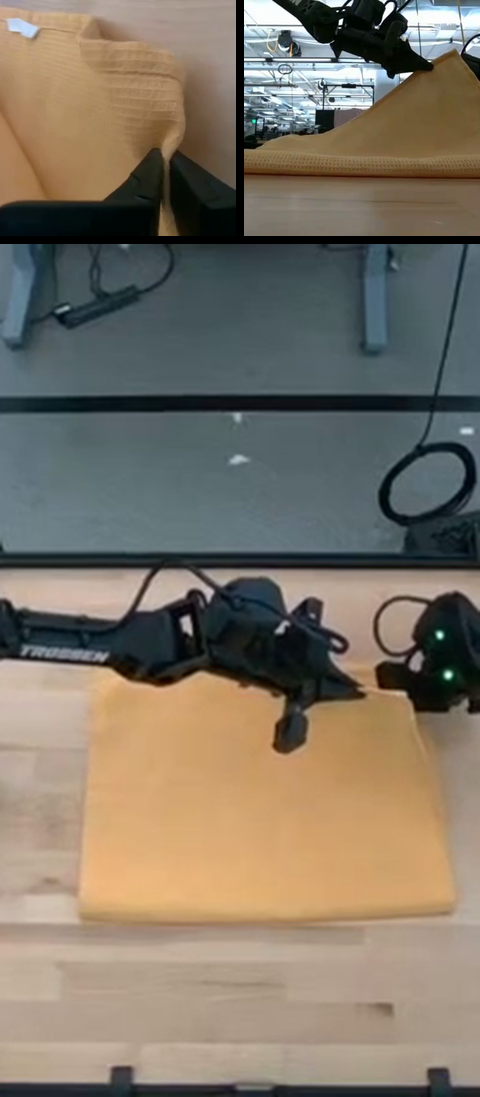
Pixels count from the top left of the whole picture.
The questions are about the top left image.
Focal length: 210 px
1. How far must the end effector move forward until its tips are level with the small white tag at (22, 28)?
9.6 centimeters.
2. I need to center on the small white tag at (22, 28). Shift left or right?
Left.
